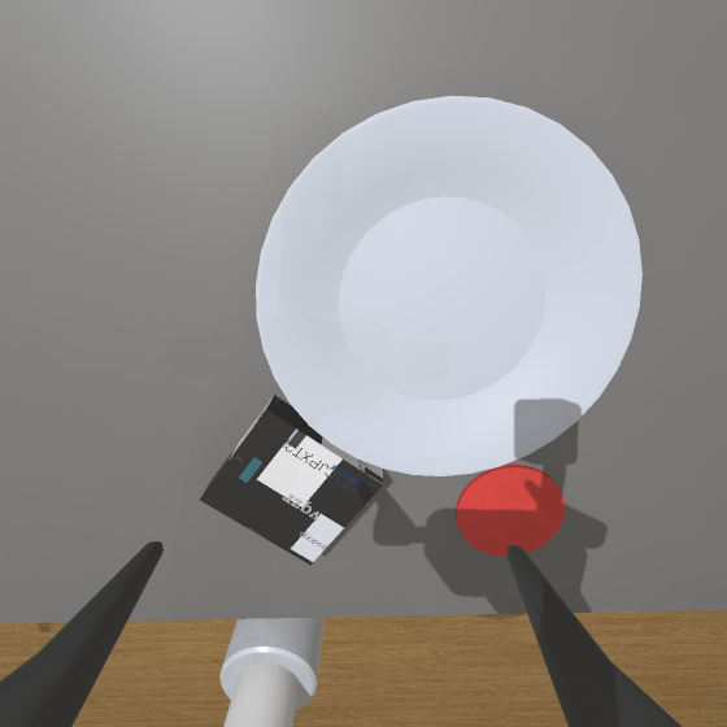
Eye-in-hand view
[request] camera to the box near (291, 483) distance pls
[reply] Estimated at 33.3 centimetres.
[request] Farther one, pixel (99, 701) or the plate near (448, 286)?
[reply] Pixel (99, 701), by depth.
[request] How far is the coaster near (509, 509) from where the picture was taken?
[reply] It's 36.4 centimetres away.
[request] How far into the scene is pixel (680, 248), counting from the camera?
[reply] 29.7 centimetres from the camera.
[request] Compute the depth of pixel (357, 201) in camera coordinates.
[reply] Maybe 28.2 centimetres.
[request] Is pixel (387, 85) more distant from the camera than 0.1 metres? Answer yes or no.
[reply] yes
